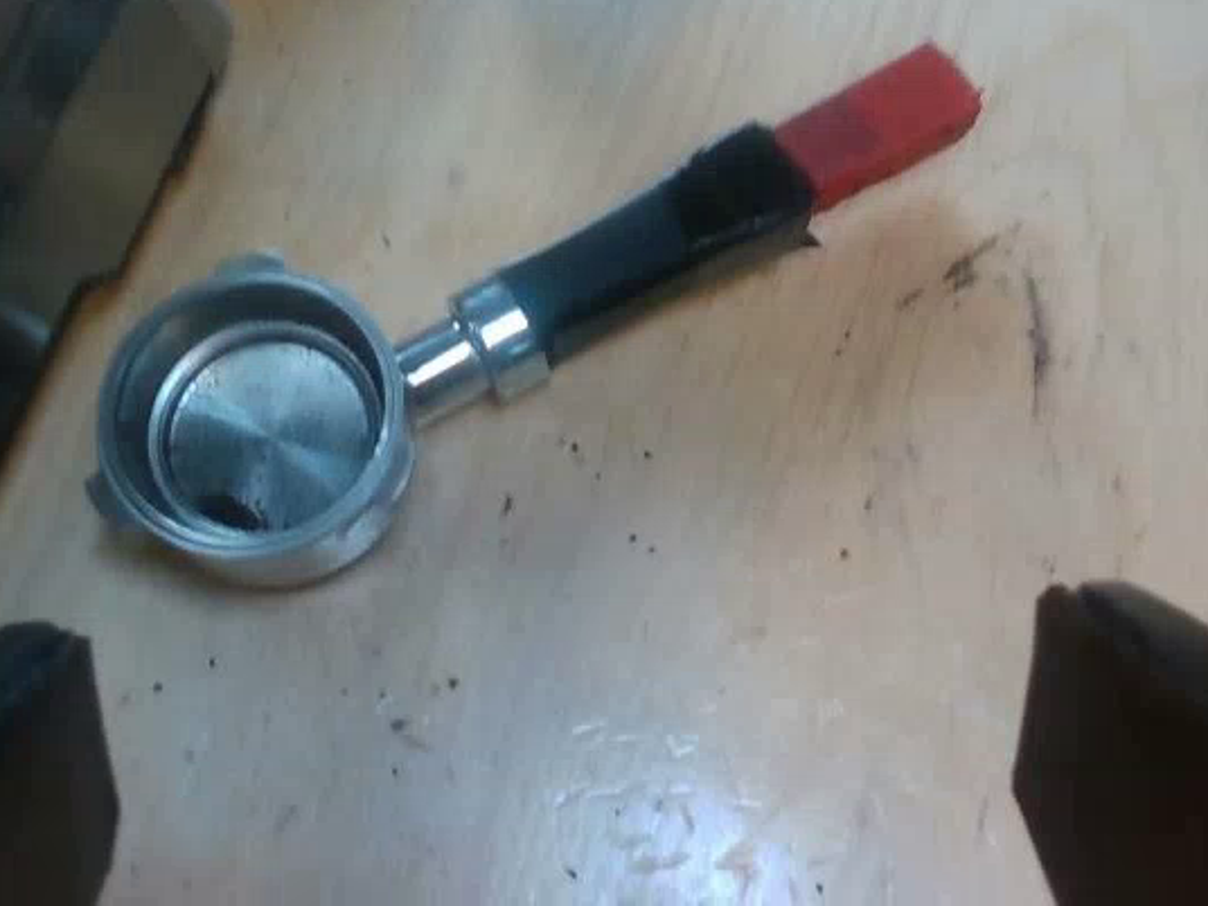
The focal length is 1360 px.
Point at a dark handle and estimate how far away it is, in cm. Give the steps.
Position in the image: (738, 201)
Endpoints: (530, 324), (798, 170)
Apparent size = √((798 - 530)² + (324 - 170)²) = 309 px
Actual size ≈ 6.9 cm
Distance from the camera = focal length × actual size / apparent size = 1360 × 6.9 / 309 = 30.4 cm
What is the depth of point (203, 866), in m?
0.267
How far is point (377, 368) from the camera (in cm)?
27.4
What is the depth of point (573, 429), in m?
0.305
